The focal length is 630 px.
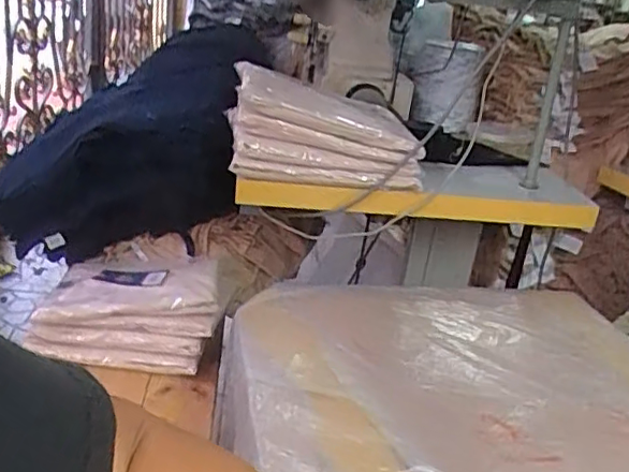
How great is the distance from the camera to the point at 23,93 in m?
2.57

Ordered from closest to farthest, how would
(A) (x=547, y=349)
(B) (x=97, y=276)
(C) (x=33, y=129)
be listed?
(A) (x=547, y=349)
(B) (x=97, y=276)
(C) (x=33, y=129)

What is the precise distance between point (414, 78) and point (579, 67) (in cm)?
29.6

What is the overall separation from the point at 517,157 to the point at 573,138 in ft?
0.72

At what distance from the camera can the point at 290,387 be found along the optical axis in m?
0.62

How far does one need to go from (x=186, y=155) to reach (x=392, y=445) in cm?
65.1

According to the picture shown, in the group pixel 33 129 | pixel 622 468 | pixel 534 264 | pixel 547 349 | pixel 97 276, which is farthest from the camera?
pixel 33 129

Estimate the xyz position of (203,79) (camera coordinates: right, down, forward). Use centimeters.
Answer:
(-19.7, -27.6, 112.0)

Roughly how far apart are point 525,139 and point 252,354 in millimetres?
660

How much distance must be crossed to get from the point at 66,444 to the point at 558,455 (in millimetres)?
481

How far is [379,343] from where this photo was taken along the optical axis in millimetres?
720

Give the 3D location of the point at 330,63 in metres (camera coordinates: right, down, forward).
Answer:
(0.026, -0.286, 1.052)

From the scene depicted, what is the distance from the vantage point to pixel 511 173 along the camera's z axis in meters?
1.07

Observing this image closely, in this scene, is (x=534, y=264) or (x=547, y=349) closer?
(x=547, y=349)

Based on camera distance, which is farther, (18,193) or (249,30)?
(249,30)

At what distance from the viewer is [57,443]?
23.2 centimetres

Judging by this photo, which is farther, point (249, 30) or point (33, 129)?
point (33, 129)

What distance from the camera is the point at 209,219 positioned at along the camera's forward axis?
3.653ft

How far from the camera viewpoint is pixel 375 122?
89.4 cm

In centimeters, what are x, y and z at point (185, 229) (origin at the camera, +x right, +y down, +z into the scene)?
(-23.3, -1.3, 113.9)

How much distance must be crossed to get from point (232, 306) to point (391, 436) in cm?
62.9

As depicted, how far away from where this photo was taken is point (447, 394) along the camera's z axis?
64.7 centimetres

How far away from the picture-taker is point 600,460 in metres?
0.56
